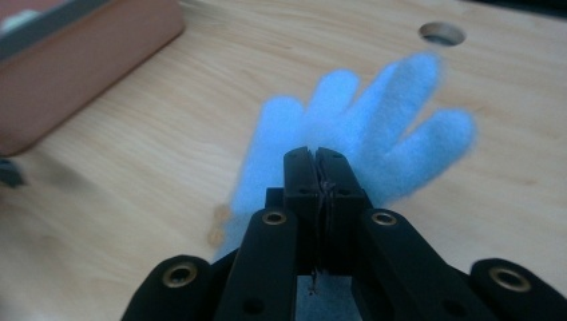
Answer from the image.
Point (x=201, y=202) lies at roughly 22 centimeters from the camera.
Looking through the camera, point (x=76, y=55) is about 26 centimeters away.
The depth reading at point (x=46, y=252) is 21 centimeters.
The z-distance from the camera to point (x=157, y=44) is 33 centimeters.
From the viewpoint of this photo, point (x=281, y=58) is 32 centimeters away.
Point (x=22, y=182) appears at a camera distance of 20 centimeters.
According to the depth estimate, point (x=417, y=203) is 21 centimeters from the camera.
